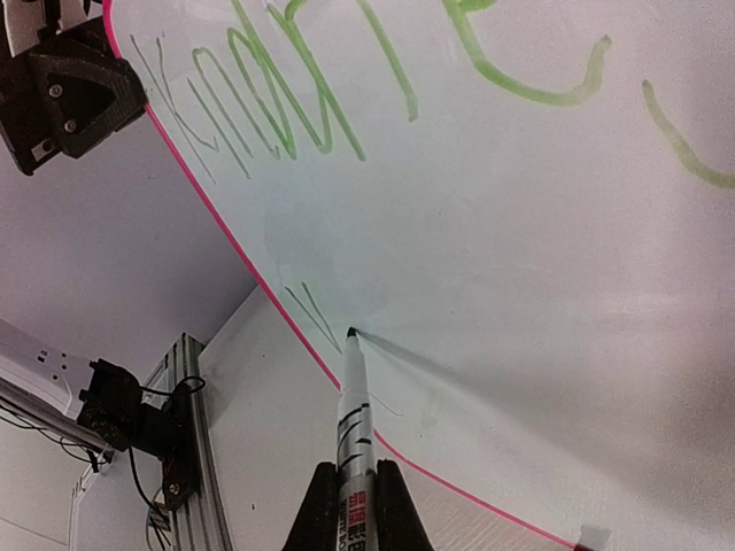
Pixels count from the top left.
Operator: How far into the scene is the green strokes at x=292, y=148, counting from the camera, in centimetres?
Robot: 9.5 cm
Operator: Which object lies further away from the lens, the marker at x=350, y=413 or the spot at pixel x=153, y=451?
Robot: the spot at pixel x=153, y=451
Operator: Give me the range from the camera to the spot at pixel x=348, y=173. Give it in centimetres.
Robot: 8.7 cm
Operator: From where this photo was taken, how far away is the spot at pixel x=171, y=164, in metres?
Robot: 0.505 m
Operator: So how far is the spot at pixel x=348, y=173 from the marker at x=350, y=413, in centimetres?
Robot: 6.7 cm
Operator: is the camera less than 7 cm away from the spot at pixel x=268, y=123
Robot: no
